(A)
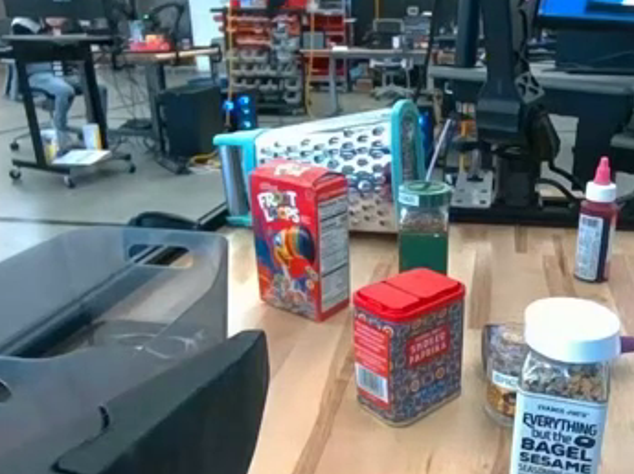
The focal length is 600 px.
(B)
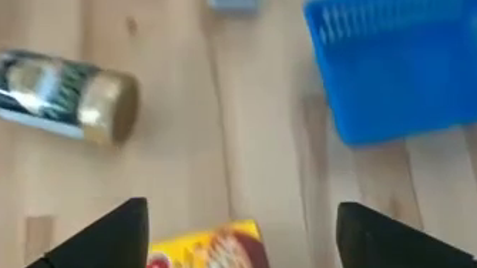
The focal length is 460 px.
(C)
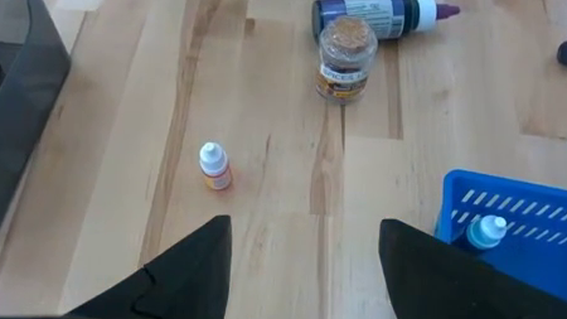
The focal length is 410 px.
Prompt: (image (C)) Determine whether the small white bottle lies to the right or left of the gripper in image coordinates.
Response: Right

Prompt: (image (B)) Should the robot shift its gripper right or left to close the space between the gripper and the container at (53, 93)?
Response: Left

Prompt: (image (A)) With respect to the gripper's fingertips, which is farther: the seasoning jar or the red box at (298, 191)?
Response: The red box

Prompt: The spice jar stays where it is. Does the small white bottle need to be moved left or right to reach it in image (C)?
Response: Left

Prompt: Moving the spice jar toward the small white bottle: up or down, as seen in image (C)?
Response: Down

